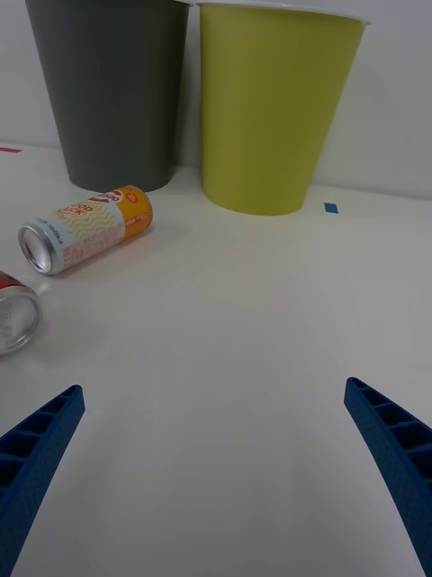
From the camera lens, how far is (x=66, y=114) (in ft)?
1.480

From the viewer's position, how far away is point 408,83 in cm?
51.7

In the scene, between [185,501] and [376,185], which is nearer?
[185,501]

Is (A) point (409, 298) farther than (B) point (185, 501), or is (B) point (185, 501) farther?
(A) point (409, 298)

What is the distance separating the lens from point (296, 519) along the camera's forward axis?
0.183m

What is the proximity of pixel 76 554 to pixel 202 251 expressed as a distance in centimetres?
28.9

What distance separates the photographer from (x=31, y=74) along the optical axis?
57.4 centimetres

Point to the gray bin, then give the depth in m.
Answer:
(112, 90), 0.419 m

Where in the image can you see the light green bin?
(270, 108)

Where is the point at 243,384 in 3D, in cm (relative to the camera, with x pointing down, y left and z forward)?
(6.8, -2.0, 25.2)

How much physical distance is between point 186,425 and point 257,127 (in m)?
0.346

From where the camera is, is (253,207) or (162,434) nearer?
(162,434)

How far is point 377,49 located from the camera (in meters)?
0.497

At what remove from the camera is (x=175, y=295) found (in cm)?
32.8

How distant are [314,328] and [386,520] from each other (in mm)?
151

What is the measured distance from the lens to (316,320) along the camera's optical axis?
31.8cm

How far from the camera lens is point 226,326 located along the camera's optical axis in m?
0.300

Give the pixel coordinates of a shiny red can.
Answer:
(13,315)

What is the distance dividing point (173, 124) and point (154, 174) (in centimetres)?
7.7

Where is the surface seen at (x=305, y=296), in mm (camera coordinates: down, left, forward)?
(7, -89, 346)
